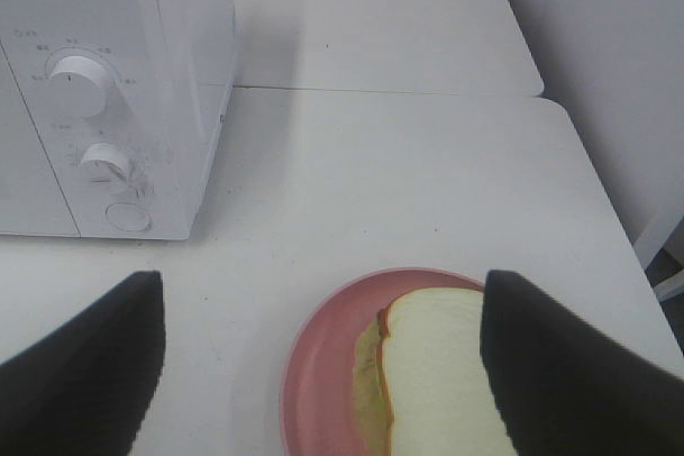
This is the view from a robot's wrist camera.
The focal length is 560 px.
Question: What is the fingertip distance to the sandwich at <437, 372>?
Answer: Approximately 28.0 centimetres.

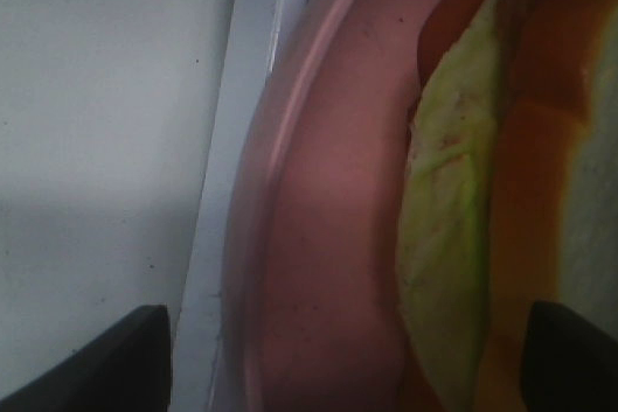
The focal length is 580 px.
Question: What is the fingertip distance to the pink plate at <326, 290>?
Answer: Approximately 4.1 centimetres.

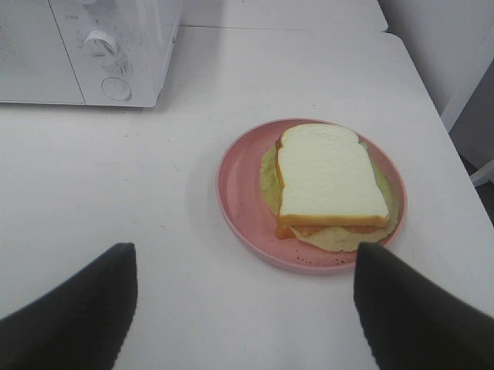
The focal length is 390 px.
Question: What is the fingertip distance to the microwave at <86, 46>?
Answer: Approximately 40.0 centimetres.

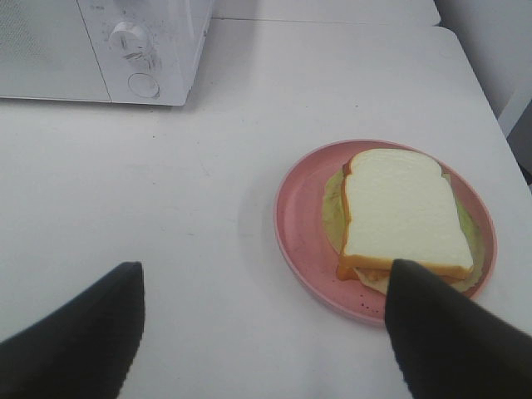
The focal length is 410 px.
Question: What is the fingertip distance to the pink plate at <298, 224>?
Answer: Approximately 30.7 centimetres.

